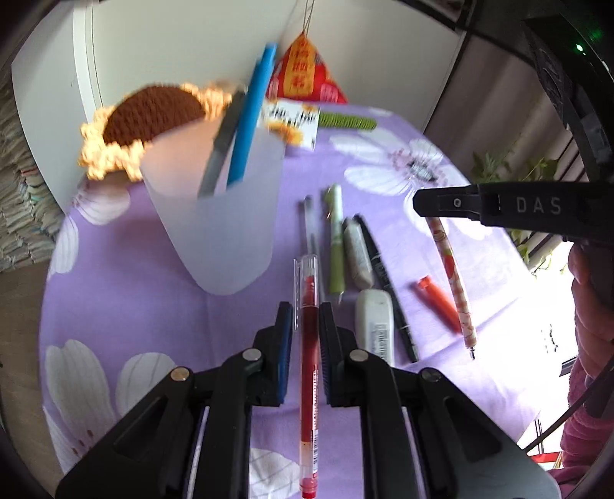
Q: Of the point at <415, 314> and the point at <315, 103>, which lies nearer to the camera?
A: the point at <415, 314>
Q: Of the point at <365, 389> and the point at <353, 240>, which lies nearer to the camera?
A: the point at <365, 389>
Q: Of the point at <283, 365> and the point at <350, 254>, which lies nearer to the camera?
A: the point at <283, 365>
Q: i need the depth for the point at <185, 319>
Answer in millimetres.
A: 146 mm
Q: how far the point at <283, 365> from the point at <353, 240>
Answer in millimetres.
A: 139 mm
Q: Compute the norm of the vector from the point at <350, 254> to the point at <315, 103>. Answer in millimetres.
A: 334 mm
